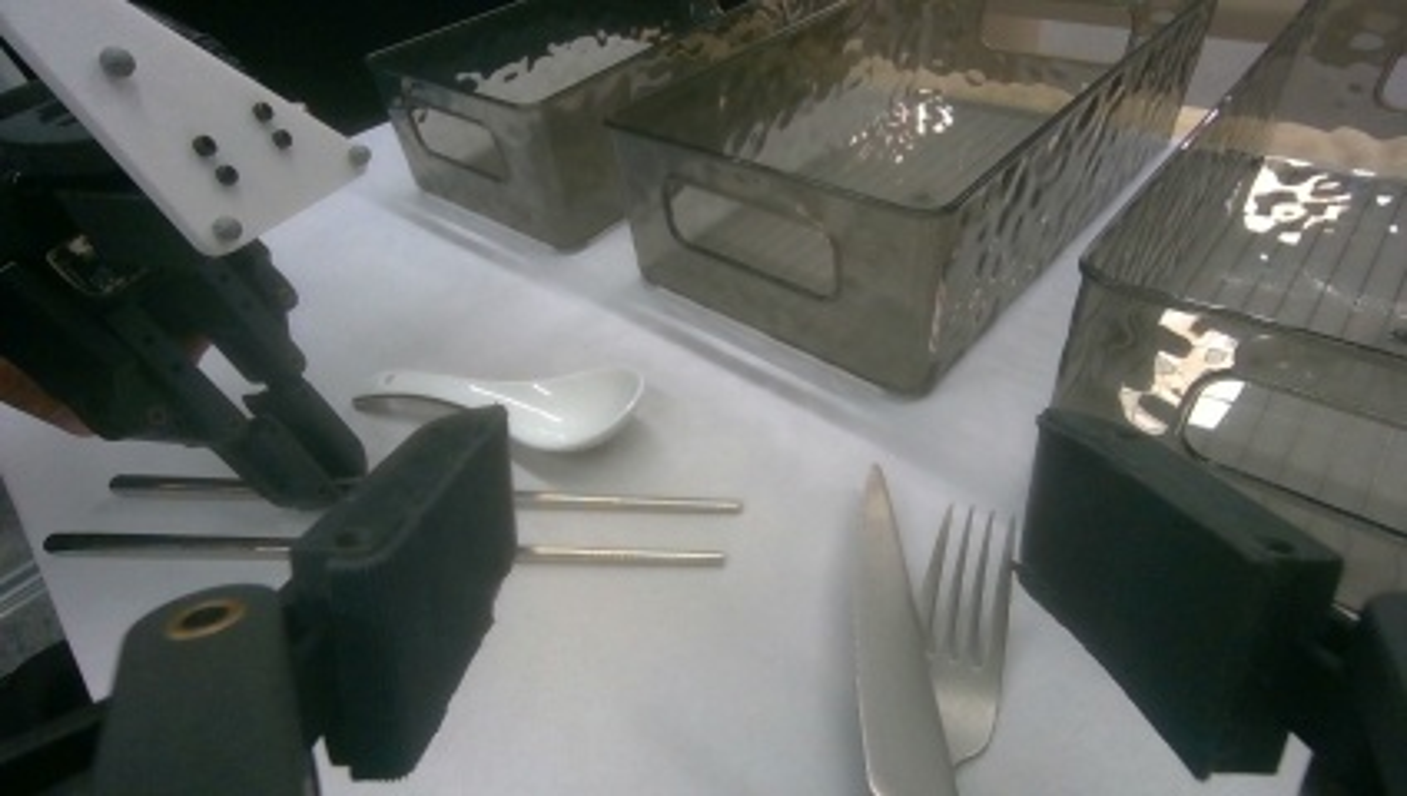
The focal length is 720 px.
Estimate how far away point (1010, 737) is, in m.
0.173
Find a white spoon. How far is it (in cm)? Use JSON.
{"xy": [569, 409], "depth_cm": 27.4}
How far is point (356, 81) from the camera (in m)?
0.584
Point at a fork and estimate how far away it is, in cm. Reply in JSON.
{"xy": [963, 611], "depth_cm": 20.0}
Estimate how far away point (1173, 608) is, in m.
0.074
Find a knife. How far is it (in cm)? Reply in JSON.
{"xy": [900, 721], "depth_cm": 16.9}
